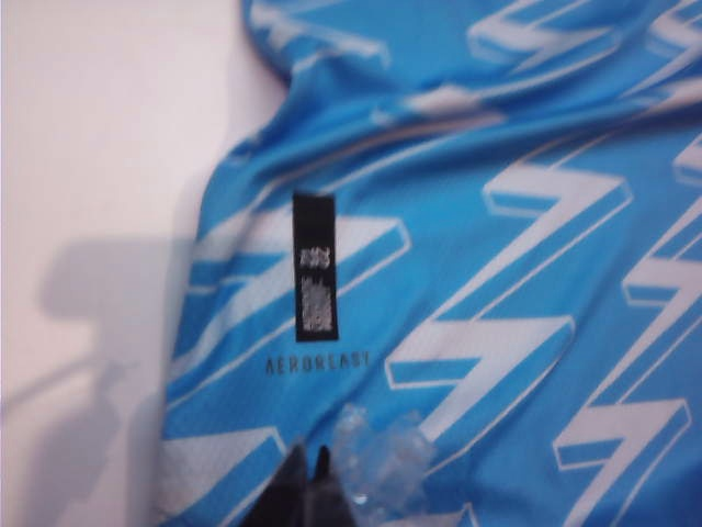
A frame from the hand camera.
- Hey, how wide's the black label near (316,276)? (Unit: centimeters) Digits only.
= 1.6
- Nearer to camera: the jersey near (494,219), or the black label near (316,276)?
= black label
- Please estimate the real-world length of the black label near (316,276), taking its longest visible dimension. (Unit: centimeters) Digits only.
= 5.2
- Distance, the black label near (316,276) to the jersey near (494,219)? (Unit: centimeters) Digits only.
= 8.9
